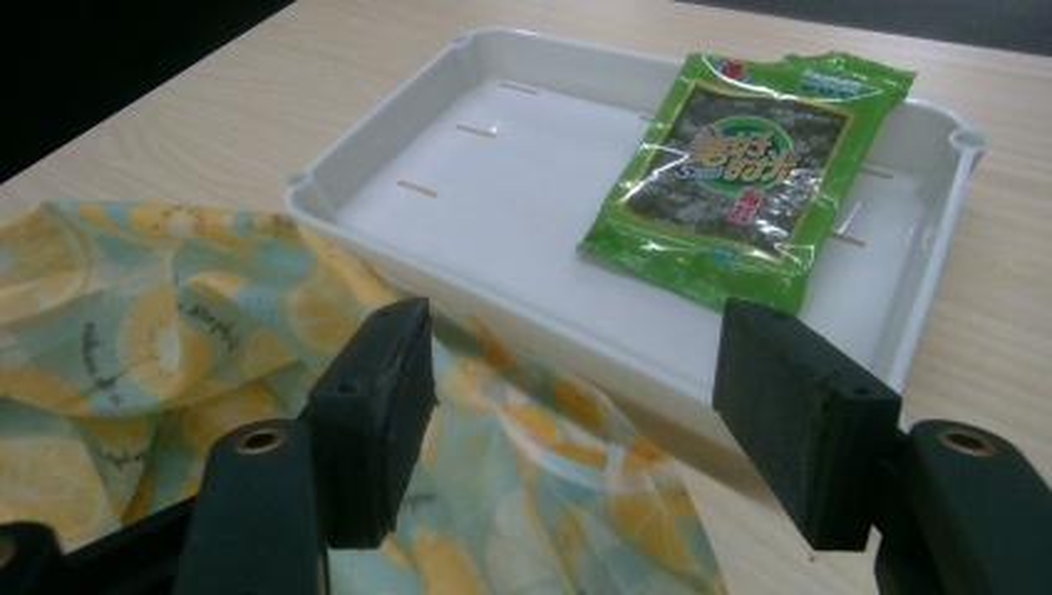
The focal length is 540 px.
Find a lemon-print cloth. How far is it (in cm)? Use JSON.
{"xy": [184, 311], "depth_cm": 20.6}
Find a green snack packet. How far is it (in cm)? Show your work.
Pixel: (720, 204)
Edge pixels: (656, 116), (836, 206)
Size in pixels = sqrt((836 - 656)^2 + (206 - 116)^2) = 201 px
True size: about 10.4 cm
Depth = focal length * true size / size in pixels = 540 * 10.4 / 201 = 27.9 cm
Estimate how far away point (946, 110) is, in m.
0.262
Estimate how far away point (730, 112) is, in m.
0.286
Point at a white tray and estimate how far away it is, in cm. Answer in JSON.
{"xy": [457, 187], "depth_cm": 34.4}
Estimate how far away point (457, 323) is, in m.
0.259
